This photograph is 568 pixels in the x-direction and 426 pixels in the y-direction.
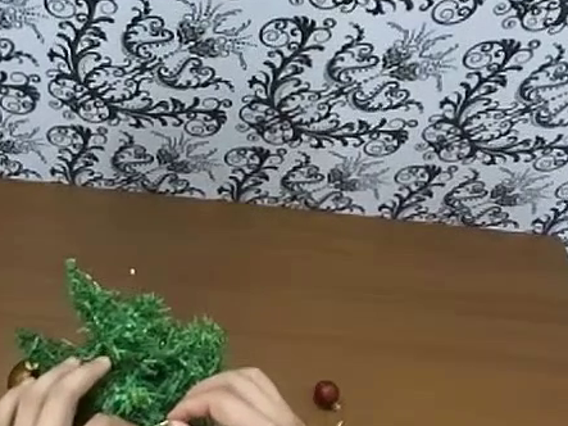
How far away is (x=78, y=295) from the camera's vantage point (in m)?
0.46

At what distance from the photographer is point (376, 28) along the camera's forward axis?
2.564 feet

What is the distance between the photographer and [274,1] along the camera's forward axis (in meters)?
0.74

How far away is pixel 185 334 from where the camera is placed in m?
0.54

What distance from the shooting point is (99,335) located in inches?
18.47

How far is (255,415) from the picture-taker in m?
0.46

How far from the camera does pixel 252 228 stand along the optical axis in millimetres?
958
